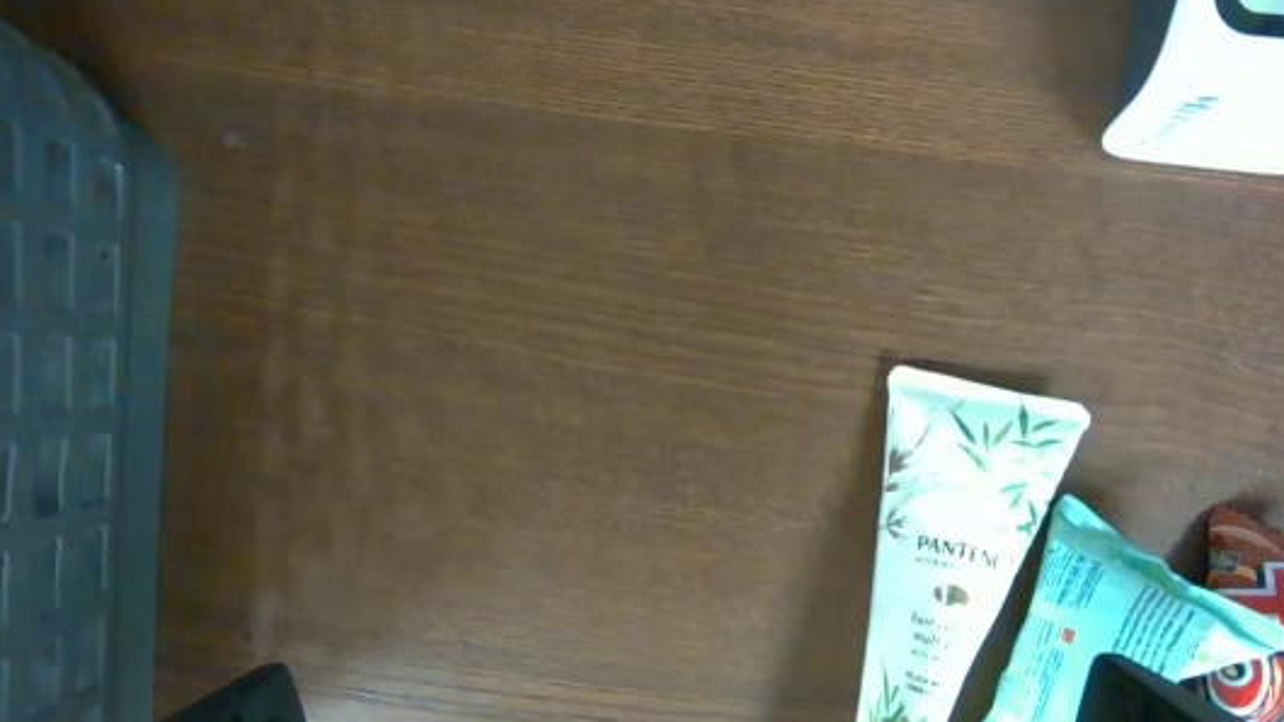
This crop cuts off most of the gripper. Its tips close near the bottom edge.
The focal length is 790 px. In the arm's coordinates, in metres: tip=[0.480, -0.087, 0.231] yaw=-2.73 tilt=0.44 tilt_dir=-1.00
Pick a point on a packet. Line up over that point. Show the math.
Packet: pixel (1113, 606)
Going straight down, the gripper lands at: (737, 491)
Gap right in the picture: about 0.138 m
Gap up in the picture: about -0.035 m
Picture right, in the arm's axes = (cos(yaw), sin(yaw)) = (cos(-2.73), sin(-2.73)) = (-0.916, -0.400)
Picture up, in the arm's axes = (-sin(yaw), cos(yaw)) = (0.400, -0.916)
Move = gap right * picture right + gap up * picture up = 0.138 * (-0.916, -0.400) + (-0.035) * (0.400, -0.916) = (-0.140, -0.023) m
Goal = tip + move = (0.480, -0.087) + (-0.140, -0.023) = (0.340, -0.110) m
Distance to move = sqrt((-0.140)^2 + (-0.023)^2) = 0.142 m
Lined up already (within 0.02 m)? 0.142 >= 0.02, so no
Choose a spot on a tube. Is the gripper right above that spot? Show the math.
Tube: pixel (977, 439)
Going straight down, the gripper lands at: (737, 491)
Gap right in the picture: about 0.093 m
Gap up in the picture: about 0.024 m
Picture right, in the arm's axes = (cos(yaw), sin(yaw)) = (cos(-2.73), sin(-2.73)) = (-0.916, -0.400)
Picture up, in the arm's axes = (-sin(yaw), cos(yaw)) = (0.400, -0.916)
Move = gap right * picture right + gap up * picture up = 0.093 * (-0.916, -0.400) + 0.024 * (0.400, -0.916) = (-0.076, -0.059) m
Goal = tip + move = (0.480, -0.087) + (-0.076, -0.059) = (0.404, -0.146) m
Distance to move = sqrt((-0.076)^2 + (-0.059)^2) = 0.096 m
Lined up (within 0.02 m)? 0.096 >= 0.02, so no
